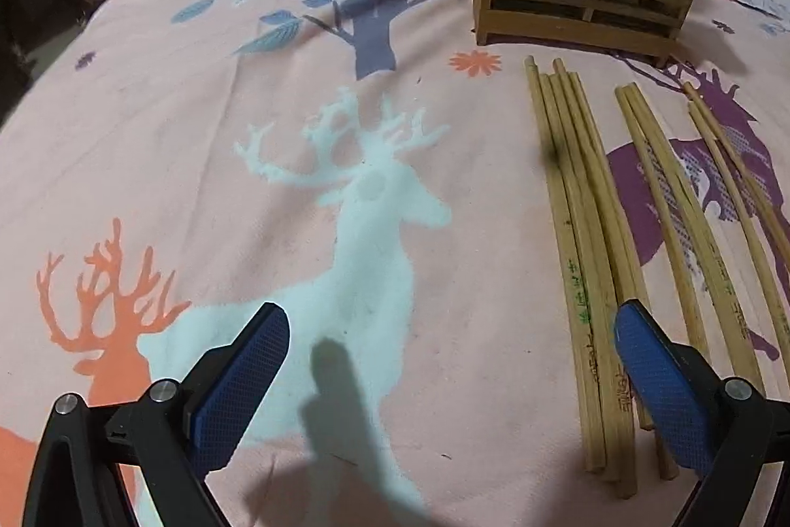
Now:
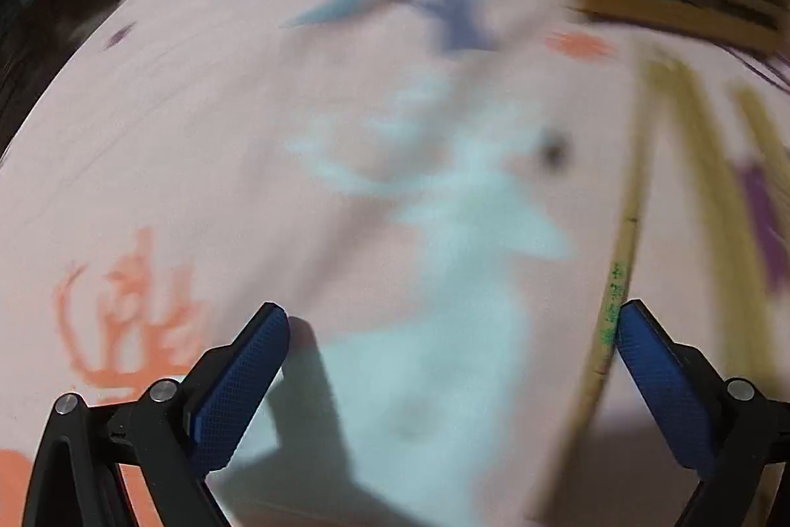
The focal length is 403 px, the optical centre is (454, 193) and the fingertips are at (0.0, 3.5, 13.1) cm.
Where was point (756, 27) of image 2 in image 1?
[649, 36]
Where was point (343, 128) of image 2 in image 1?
[278, 136]
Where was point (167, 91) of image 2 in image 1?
[132, 109]
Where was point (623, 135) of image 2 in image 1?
[513, 135]
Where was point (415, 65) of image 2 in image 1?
[337, 84]
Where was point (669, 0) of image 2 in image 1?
[561, 19]
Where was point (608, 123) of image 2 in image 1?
[498, 126]
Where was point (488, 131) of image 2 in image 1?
[397, 137]
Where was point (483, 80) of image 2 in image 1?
[392, 94]
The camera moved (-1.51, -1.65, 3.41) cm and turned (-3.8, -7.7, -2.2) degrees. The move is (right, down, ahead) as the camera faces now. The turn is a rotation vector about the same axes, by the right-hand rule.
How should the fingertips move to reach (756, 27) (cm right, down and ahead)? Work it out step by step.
Same point in image 1: (649, 36)
Lens distortion: too large to triangulate
Depth by eye ≈ 17.1 cm
Right of the camera ≈ 17.7 cm
Down from the camera ≈ -9.7 cm
Offset = (right, down, depth) − fingertips = (17.7, -9.7, 17.1) − (0.0, 3.5, 13.1) = (17.7, -13.2, 4.0) cm
Between the fingers? no
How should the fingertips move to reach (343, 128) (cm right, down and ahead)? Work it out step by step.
Same point in image 1: (278, 136)
Lens distortion: too large to triangulate
Depth by eye ≈ 15.0 cm
Right of the camera ≈ -4.3 cm
Down from the camera ≈ -2.5 cm
Offset = (right, down, depth) − fingertips = (-4.3, -2.5, 15.0) − (0.0, 3.5, 13.1) = (-4.3, -6.0, 1.9) cm
Between the fingers? no
